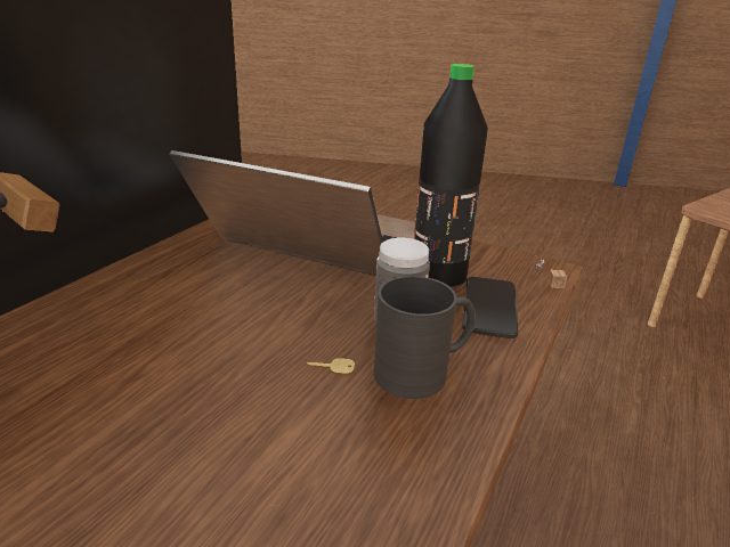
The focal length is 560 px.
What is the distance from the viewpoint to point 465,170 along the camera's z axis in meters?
0.76

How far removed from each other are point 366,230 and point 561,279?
1.027 ft

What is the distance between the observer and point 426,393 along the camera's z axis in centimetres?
61.6

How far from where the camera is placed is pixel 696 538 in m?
1.25

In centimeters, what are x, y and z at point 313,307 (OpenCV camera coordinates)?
(-7.2, 4.7, 77.8)

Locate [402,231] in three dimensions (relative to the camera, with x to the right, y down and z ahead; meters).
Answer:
(0.066, -0.074, 0.989)

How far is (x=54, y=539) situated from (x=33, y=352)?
28.3 cm

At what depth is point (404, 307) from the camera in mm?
654

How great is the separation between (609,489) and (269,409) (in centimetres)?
111.6

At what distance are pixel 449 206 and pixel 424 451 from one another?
0.36 metres

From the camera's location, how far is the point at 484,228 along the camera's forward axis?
2789 mm

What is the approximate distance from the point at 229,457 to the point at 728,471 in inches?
56.58

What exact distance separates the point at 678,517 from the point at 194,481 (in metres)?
1.25

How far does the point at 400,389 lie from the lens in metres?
0.61

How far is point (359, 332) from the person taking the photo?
727 millimetres

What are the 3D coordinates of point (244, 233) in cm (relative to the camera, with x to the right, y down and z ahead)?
(-19.7, -6.6, 91.5)

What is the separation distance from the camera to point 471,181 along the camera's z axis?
2.529 feet

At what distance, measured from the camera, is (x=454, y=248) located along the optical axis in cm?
81.3
